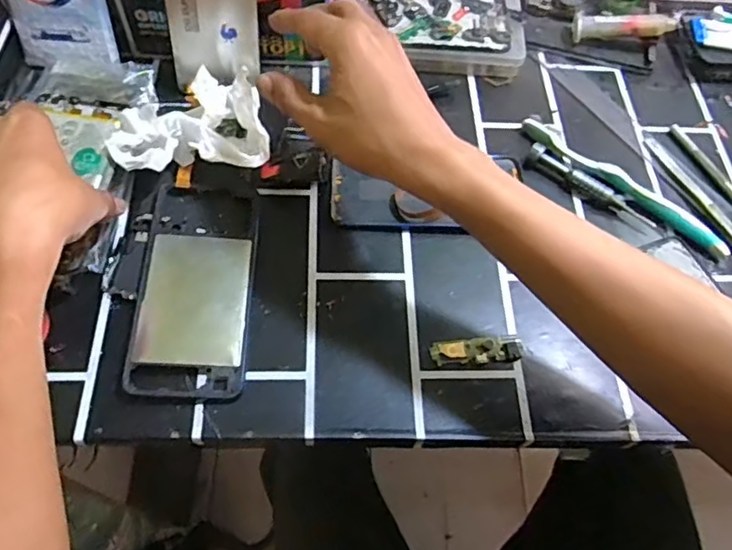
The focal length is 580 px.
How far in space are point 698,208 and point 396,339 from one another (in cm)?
27.2

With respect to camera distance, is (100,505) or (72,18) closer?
(72,18)

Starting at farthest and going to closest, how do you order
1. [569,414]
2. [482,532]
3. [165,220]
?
[482,532]
[165,220]
[569,414]

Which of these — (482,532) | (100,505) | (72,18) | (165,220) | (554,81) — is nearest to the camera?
(165,220)

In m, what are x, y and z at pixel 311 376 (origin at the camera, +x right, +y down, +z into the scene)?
(-0.036, 0.067, 0.383)

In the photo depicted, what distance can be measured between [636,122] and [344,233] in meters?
0.28

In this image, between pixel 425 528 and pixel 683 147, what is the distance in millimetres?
827

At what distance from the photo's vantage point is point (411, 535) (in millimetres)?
1058

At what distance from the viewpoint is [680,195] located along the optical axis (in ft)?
1.56

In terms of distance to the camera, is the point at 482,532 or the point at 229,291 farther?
the point at 482,532

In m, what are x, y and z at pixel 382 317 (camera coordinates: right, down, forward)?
(0.011, 0.030, 0.409)

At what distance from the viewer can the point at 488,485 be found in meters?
1.09

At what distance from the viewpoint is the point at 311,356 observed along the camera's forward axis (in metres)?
0.39

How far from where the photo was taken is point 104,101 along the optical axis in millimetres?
447

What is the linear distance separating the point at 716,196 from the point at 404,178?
1.017 ft

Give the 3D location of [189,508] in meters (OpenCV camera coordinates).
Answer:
(-0.308, 0.408, 1.005)

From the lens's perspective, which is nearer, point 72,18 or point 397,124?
point 397,124

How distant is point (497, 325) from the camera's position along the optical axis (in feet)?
1.34

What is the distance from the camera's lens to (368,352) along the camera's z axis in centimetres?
39.5

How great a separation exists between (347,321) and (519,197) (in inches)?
6.08

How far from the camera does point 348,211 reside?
1.469ft

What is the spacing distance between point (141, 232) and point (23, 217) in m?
0.13

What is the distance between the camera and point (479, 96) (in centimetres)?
51.7
